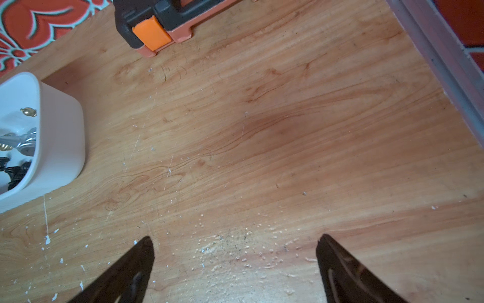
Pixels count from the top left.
1. From the wrist camera view, is the white storage box located at [59, 155] on the gripper's left side? (Y/N)
Y.
2. Along the approach direction, how far must the gripper still advance to reach the white storage box located at [59, 155]? A rough figure will do. Write numbers in words.
Fourteen centimetres.
